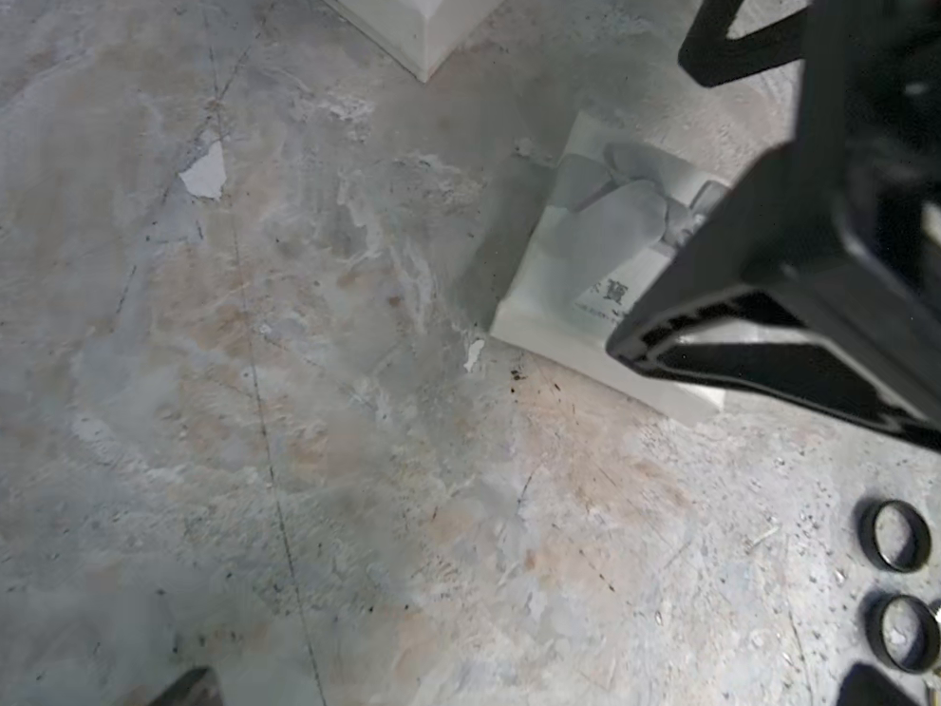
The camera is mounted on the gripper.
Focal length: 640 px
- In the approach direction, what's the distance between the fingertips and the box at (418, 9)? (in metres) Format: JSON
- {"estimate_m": 0.180}
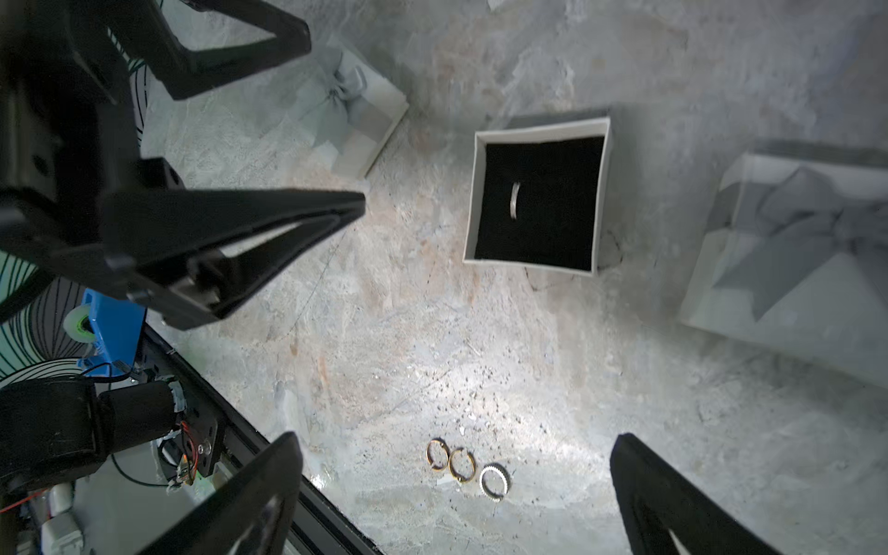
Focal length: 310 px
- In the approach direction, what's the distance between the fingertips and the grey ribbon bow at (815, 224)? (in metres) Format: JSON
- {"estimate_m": 0.056}
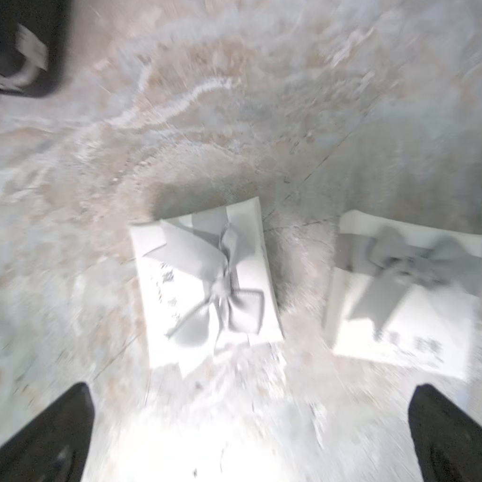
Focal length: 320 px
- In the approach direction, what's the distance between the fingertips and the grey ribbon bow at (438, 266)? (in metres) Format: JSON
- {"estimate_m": 0.084}
